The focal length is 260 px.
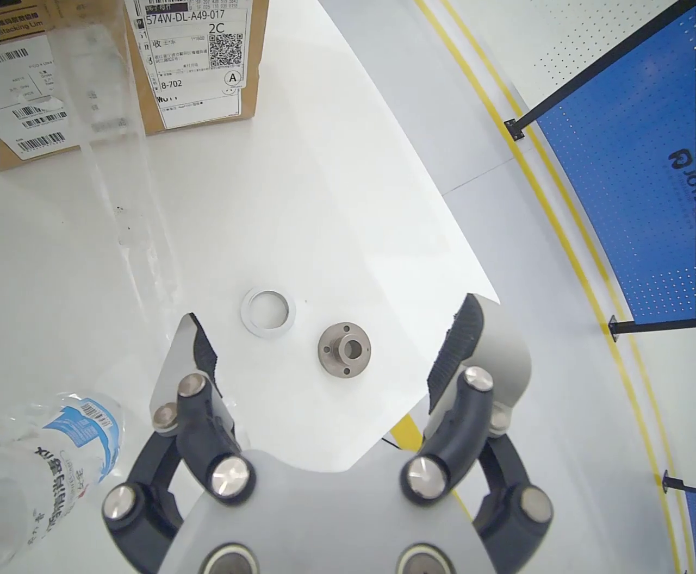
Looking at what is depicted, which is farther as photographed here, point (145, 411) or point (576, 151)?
point (576, 151)

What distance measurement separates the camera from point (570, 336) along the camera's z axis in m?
1.34

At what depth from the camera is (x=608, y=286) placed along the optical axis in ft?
4.92

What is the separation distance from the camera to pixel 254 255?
0.25 metres

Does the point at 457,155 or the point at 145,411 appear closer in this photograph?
the point at 145,411

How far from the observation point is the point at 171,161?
9.53 inches

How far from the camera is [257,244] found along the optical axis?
0.841ft

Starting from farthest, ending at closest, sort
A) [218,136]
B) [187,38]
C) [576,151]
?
[576,151], [218,136], [187,38]

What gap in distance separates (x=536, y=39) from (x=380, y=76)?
0.81 m

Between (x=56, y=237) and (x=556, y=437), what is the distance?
71.09 inches

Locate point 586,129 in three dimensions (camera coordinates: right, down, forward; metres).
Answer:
(1.273, -0.807, 1.179)

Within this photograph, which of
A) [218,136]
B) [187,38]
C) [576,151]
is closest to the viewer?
[187,38]

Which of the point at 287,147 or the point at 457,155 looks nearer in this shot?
the point at 287,147

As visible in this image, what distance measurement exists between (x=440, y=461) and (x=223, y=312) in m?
0.21

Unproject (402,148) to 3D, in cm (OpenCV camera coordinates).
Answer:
(8.9, -18.8, 34.4)

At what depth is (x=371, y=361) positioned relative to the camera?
0.903 feet

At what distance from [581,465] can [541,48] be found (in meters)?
2.12

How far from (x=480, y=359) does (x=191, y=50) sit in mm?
264

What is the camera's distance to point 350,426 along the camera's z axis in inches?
10.04

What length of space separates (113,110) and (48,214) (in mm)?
100

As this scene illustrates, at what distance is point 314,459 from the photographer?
23.7 centimetres

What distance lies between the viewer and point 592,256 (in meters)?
1.50

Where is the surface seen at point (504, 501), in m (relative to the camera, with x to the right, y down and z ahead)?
(0.042, 0.053, 0.061)
